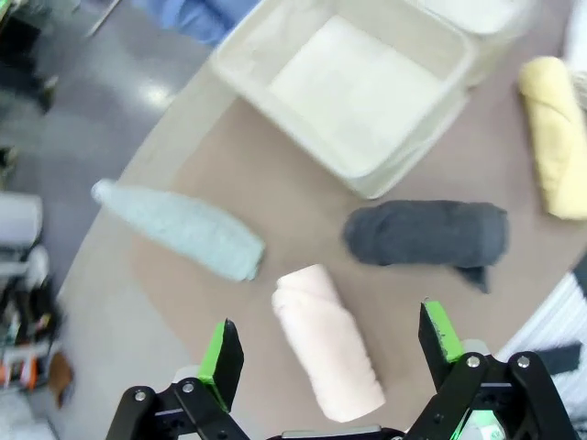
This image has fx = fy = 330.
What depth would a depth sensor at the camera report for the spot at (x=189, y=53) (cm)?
Roughly 175 cm
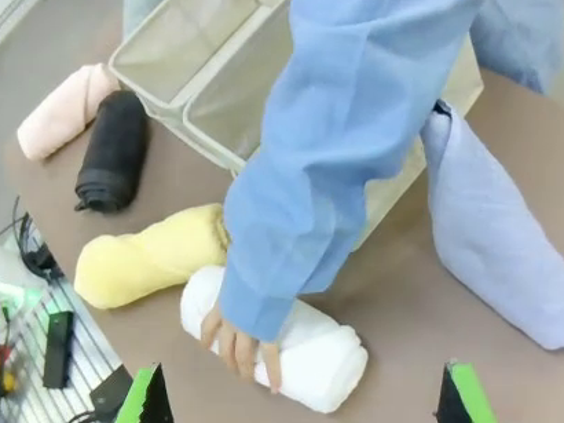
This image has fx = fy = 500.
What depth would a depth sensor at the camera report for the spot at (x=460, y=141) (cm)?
Roughly 36 cm
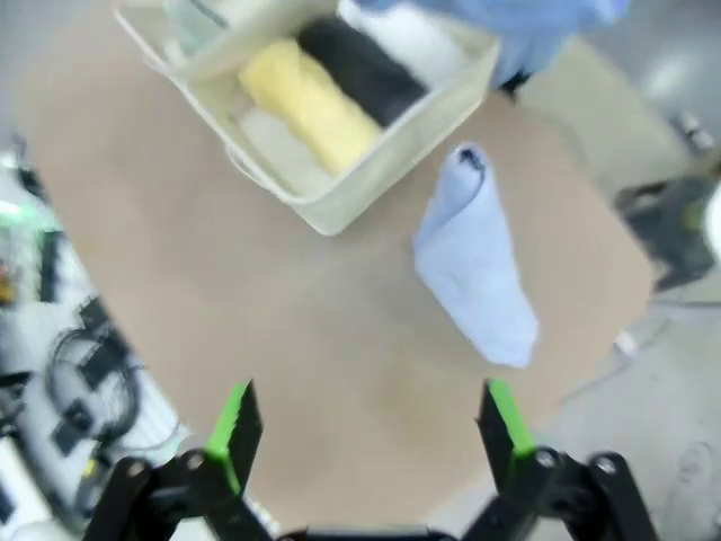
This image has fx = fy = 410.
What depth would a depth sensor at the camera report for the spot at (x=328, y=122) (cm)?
Roughly 42 cm
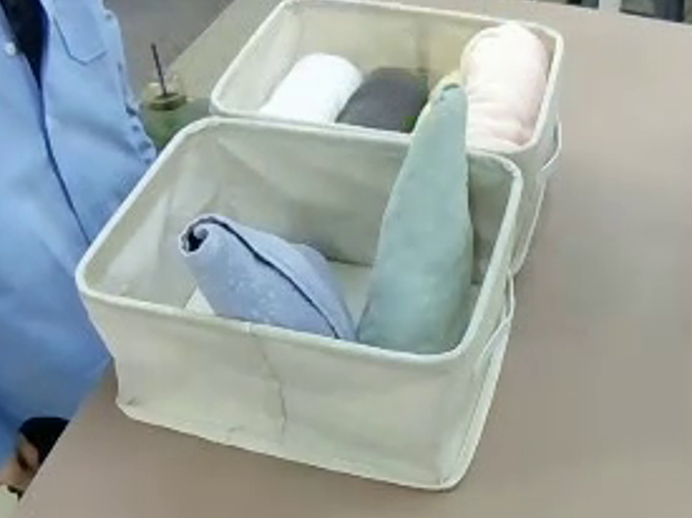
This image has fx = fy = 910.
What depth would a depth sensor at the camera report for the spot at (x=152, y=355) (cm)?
Roughly 63 cm
